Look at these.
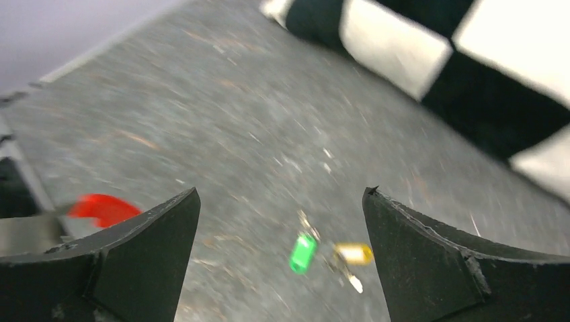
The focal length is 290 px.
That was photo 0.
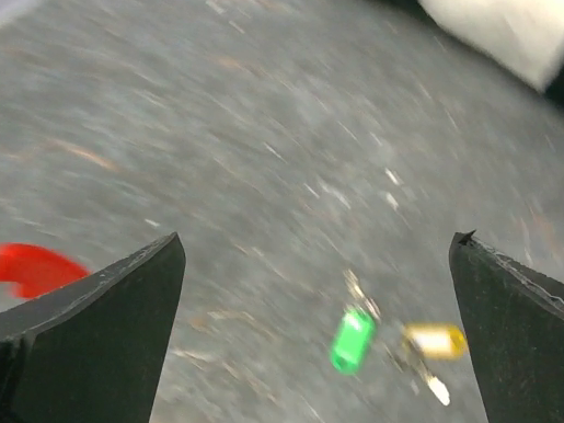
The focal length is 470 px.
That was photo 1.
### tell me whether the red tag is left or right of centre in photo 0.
Left

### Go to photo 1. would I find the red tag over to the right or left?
Left

